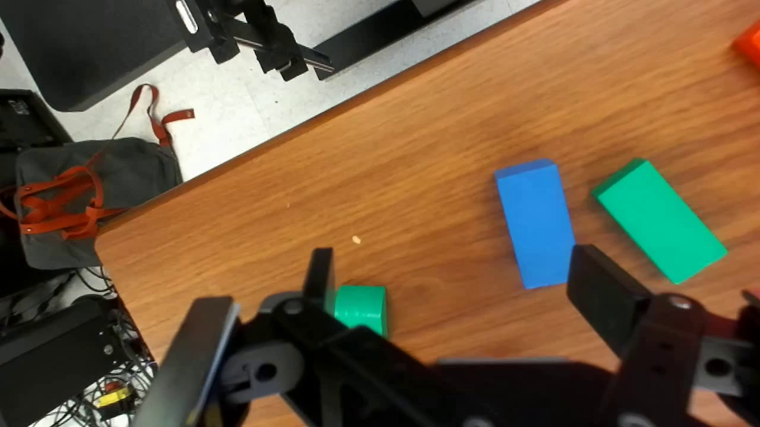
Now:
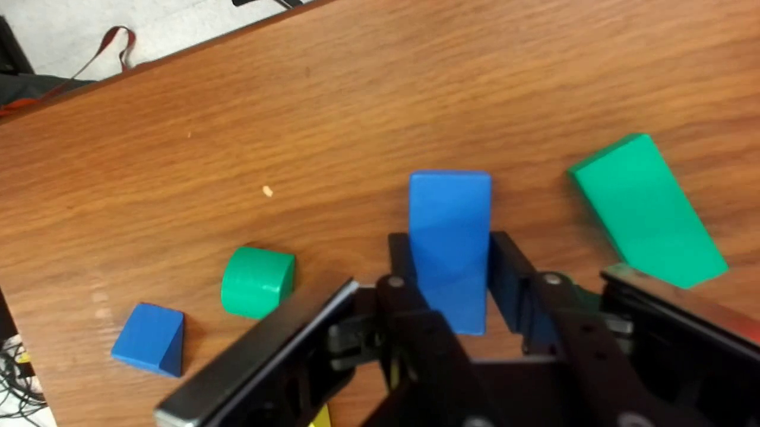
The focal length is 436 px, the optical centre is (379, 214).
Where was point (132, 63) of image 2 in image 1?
[159, 116]
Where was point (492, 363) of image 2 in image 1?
on the gripper
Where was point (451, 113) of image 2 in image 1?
[493, 161]
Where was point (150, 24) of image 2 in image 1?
[169, 77]
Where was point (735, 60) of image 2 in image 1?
[706, 93]
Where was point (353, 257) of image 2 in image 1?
[432, 281]
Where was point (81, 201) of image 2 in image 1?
[206, 267]
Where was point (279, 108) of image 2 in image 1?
[357, 176]
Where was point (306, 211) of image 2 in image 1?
[389, 250]
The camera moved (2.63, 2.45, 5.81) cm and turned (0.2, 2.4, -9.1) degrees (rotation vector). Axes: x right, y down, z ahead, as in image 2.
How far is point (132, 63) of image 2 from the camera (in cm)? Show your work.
Match in image 1: (159, 116)
Lens distortion: small
With the camera's turn undone = (159, 116) rotated by (-0.2, -2.4, 9.1) degrees = (155, 80)
Shift in x = 155 - 132 = 23 px
Pixels from centre = 155 - 379 = -224 px
Depth = (focal length · move right - pixels from centre · move ahead) / shift = (436 · 2.63 - (-224) · 5.81) / 23 = (1146.68 - (-1301.44)) / 23 = 2448.12 / 23 = 106.4 cm
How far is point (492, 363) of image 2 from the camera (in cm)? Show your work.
Match in image 1: it moves with the camera, so can't triangulate
Depth by eye ≈ 9.6 cm
